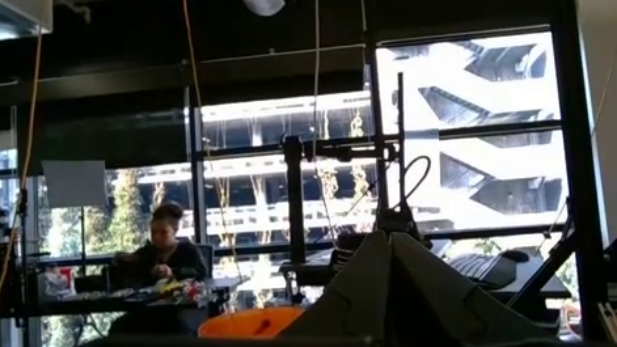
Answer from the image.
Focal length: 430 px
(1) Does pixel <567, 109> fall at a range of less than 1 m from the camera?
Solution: yes
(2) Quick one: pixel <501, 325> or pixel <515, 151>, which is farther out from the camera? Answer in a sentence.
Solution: Pixel <515, 151> sits farther back.
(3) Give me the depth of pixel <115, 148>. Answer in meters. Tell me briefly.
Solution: Depth: 3.60 m.
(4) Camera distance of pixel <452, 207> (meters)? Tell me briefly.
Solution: About 3.36 m.
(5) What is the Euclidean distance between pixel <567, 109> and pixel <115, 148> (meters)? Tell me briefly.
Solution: 3.54 m
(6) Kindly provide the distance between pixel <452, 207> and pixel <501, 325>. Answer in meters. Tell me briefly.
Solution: 3.50 m
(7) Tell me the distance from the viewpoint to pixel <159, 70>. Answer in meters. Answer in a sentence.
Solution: It's roughly 3.58 m from the lens.
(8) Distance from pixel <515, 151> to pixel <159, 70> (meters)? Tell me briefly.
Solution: 2.98 m or so.
